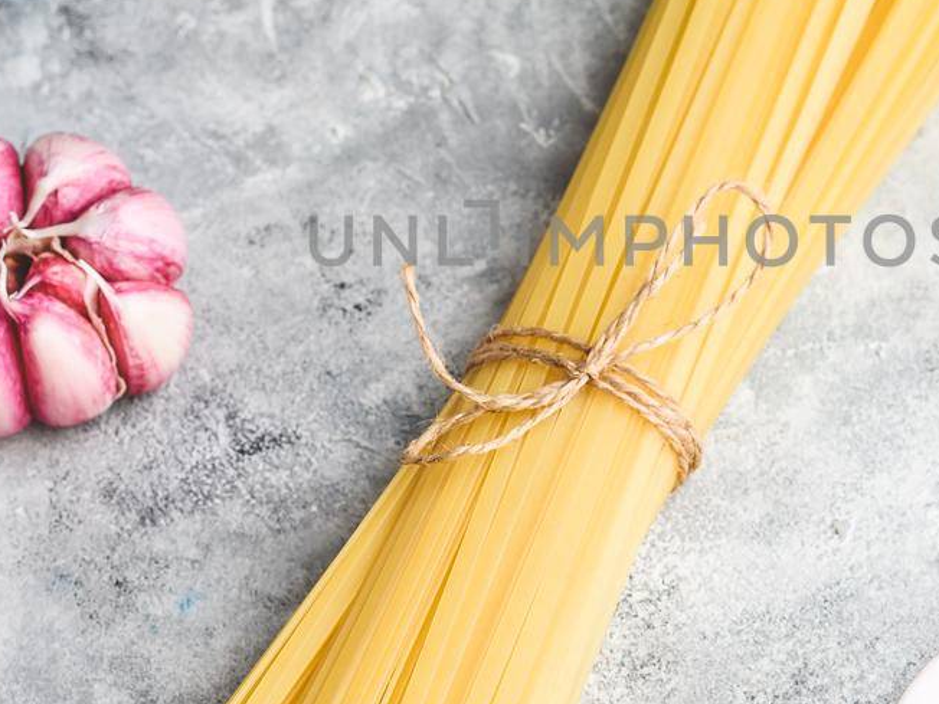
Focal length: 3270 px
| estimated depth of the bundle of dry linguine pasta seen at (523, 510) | 48 centimeters. |
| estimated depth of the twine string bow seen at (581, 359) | 50 centimeters. |
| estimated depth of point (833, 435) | 52 centimeters. |
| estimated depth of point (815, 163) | 52 centimeters. |
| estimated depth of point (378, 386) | 53 centimeters. |
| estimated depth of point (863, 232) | 54 centimeters. |
